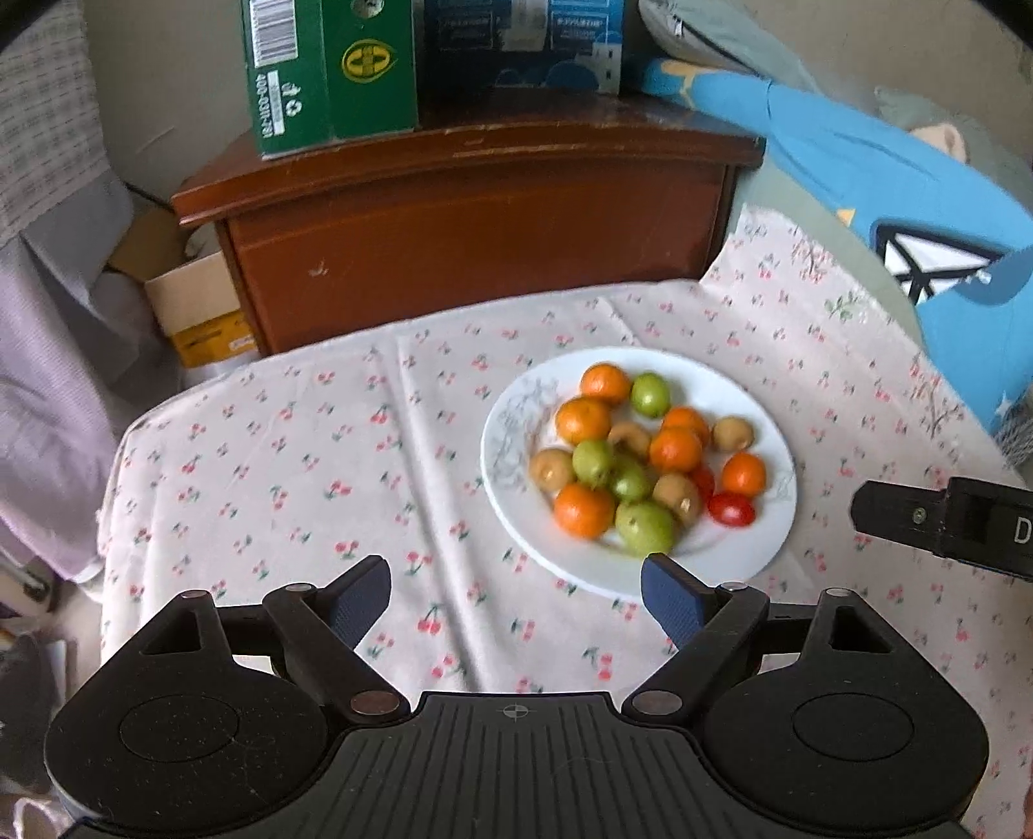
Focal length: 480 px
the brown fruit at <550, 467> physical width (millimeters):
25
Euclidean the white plate at <718, 554>–the green carton at <331, 68> (millimeters):
385
the white plate depth from viewpoint (millimeters):
251
